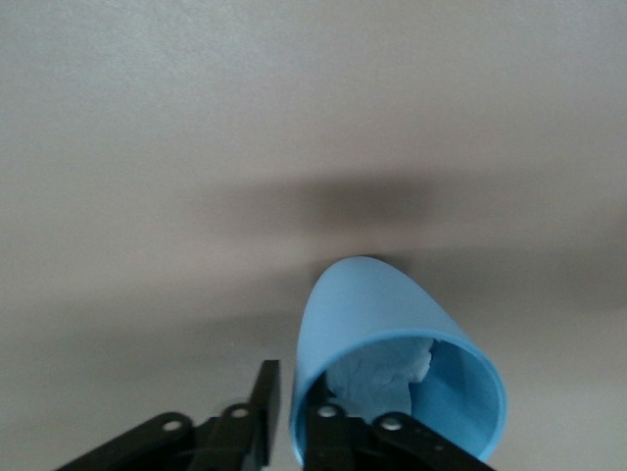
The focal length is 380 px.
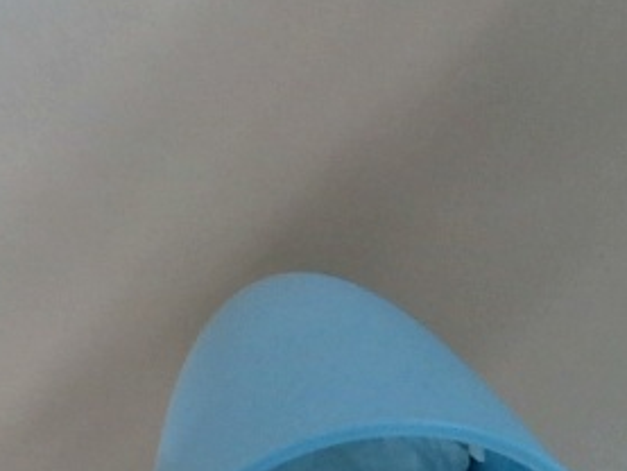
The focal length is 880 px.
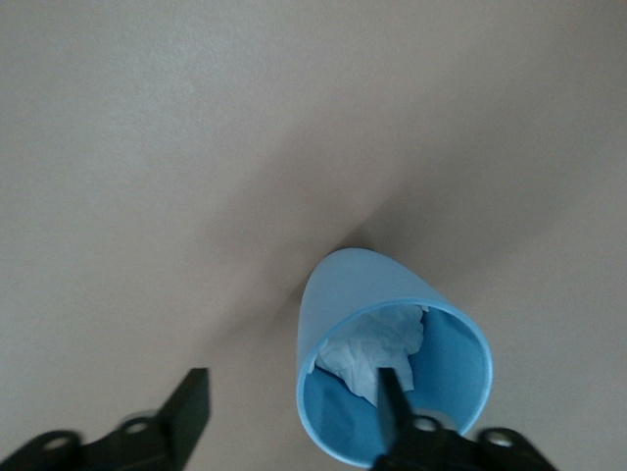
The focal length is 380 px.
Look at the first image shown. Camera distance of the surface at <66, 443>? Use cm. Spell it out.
twenty-six centimetres

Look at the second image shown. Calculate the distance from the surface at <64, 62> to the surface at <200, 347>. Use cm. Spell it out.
eleven centimetres

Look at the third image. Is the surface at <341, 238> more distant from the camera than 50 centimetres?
nope

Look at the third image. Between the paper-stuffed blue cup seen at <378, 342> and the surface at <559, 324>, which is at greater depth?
the surface at <559, 324>

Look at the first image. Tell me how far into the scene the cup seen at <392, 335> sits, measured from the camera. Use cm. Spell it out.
thirteen centimetres

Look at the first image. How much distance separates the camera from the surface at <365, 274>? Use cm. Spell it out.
nineteen centimetres

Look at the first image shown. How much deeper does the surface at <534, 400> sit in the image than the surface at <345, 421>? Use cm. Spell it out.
sixteen centimetres

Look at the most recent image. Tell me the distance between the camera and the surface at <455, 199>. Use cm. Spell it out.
twenty-three centimetres

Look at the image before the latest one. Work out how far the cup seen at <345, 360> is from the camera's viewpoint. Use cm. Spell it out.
sixteen centimetres

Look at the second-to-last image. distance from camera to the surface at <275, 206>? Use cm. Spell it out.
thirty centimetres

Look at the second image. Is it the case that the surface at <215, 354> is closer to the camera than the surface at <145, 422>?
yep

